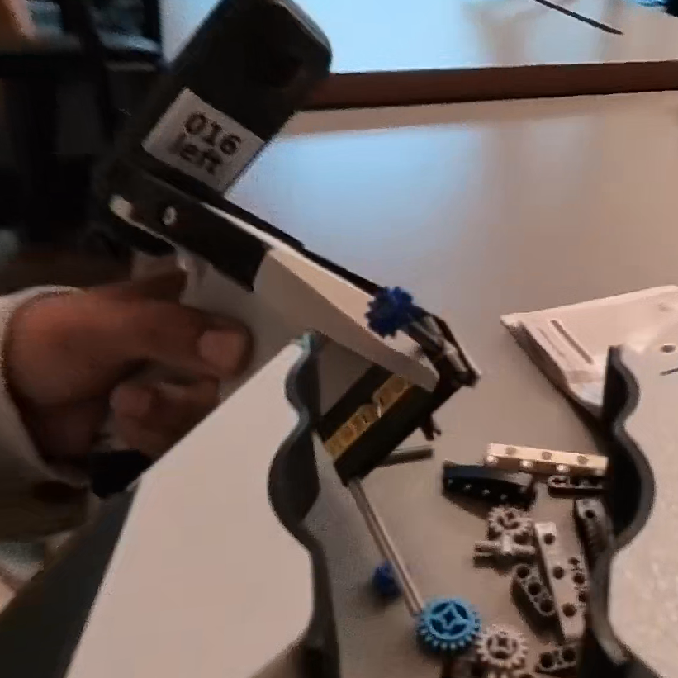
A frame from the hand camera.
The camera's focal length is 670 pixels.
does pixel <369, 510> sit closer to the lens than the bush at pixel <389, 307> does
Answer yes or no.
no
the depth at the blue gear at pixel <447, 628>? [inches]
8.5
What's nearer the camera in this picture, pixel <502, 664> or pixel <158, 609>?
pixel <158, 609>
distance from camera to pixel <298, 651>? [inches]
2.7
Please compute the straight-line distance between the bush at pixel <389, 307> and the blue gear at pixel <447, 628>. [inches]
4.5
